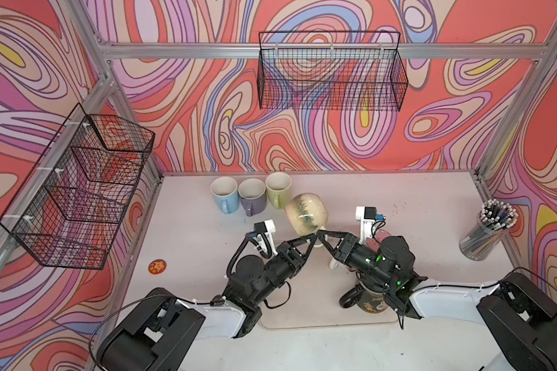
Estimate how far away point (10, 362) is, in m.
0.65
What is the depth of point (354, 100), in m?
1.05
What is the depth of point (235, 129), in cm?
113.0
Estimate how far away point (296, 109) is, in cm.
108.1
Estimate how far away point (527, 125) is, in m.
1.03
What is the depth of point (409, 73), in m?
0.99
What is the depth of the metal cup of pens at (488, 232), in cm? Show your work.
Edge pixels: (470, 260), (505, 204)
Actual size ≈ 19.3 cm
Size in the image = √((505 − 470)² + (260 − 204)²) = 66 px
Focal length ≈ 340 px
Depth = focal length × actual size ÷ size in the image = 340 × 19.3 ÷ 66 = 99.4 cm
